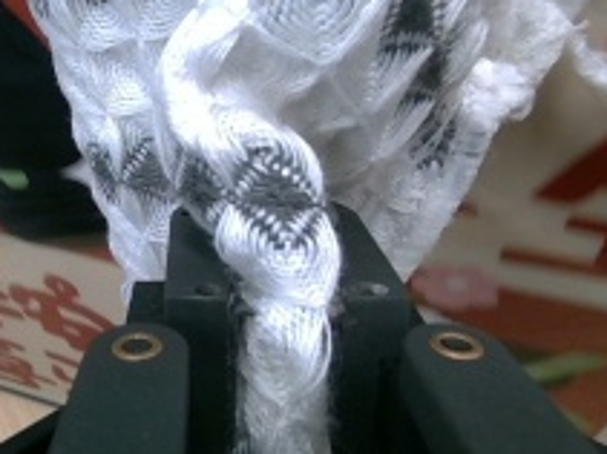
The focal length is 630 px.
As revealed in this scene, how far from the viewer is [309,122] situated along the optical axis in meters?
0.073

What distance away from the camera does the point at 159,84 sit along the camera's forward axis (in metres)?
0.071

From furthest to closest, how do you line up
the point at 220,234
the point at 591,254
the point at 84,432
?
the point at 591,254
the point at 220,234
the point at 84,432

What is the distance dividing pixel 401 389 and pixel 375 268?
0.59 inches

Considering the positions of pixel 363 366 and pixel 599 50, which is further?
pixel 599 50

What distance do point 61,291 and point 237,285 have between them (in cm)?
17.5

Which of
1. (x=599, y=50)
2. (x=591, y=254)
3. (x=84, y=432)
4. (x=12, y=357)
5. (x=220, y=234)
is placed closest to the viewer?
(x=84, y=432)

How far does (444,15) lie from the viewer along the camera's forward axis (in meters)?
0.069

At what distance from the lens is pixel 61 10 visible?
7.5cm

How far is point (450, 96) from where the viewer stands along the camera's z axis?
79mm

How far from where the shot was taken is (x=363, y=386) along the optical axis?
0.078 meters

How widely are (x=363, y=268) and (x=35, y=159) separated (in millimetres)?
131

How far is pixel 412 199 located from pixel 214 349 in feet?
0.113

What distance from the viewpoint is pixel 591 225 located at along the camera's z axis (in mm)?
144

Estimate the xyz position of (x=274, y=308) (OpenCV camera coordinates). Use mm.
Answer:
(-4, 10, 75)

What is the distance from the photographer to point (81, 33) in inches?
3.00

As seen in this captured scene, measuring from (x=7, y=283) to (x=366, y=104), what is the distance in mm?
208

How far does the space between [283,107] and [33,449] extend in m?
0.047

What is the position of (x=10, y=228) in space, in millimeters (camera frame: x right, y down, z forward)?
(-102, 1, 206)

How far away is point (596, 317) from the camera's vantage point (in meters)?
0.165

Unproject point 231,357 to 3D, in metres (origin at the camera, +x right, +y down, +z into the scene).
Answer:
(-0.009, 0.016, 0.077)

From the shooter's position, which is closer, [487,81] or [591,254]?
[487,81]

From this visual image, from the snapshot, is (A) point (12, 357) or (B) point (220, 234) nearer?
(B) point (220, 234)
